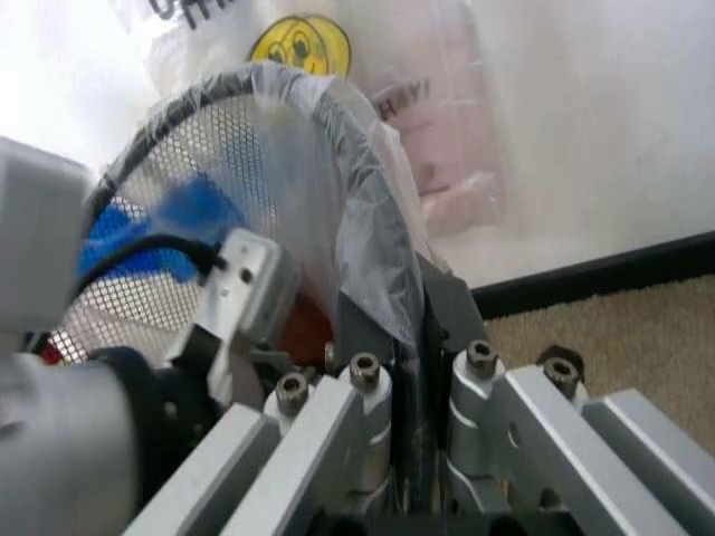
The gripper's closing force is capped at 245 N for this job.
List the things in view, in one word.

gripper, basket, bag, cable, bolts, carpet

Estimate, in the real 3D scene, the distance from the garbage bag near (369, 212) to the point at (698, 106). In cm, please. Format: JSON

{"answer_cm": 45.6}

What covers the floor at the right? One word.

Carpet

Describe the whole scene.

A metal gripper is closed around the dark rim of a mesh basket lined with a clear plastic bag. Blue and red items show inside or through the mesh. Behind it is a white surface with a clear plastic bag that has a yellow smiley print, and tan carpet lies to the right.

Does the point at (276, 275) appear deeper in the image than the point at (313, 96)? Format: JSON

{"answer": true}

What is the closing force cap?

The closing force is capped at 245 N.

